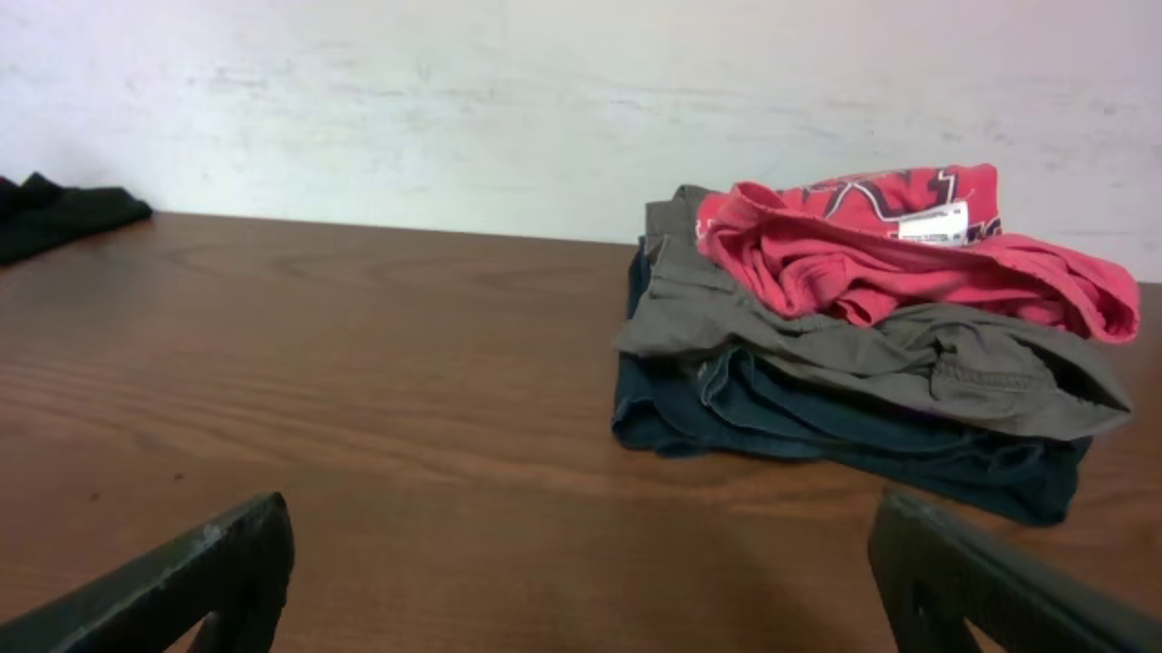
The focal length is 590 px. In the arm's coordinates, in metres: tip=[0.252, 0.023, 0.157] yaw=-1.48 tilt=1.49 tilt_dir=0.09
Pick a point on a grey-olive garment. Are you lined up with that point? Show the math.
Grey-olive garment: at (990, 370)
Going straight down, the gripper lands: below the picture
Gap right in the picture ~ 0.203 m
Gap up in the picture ~ 0.174 m
Picture right, in the arm's axes = (cos(yaw), sin(yaw)) = (cos(-1.48), sin(-1.48)) = (0.091, -0.996)
Picture up, in the arm's axes = (-sin(yaw), cos(yaw)) = (0.996, 0.091)
Move = gap right * picture right + gap up * picture up = 0.203 * (0.091, -0.996) + 0.174 * (0.996, 0.091) = (0.192, -0.186) m
Goal = tip + move = (0.252, 0.023) + (0.192, -0.186) = (0.444, -0.163) m
Distance to move = sqrt(0.192**2 + (-0.186)**2) = 0.267 m
Lined up (within 0.02 m)? 0.267 >= 0.02, so no
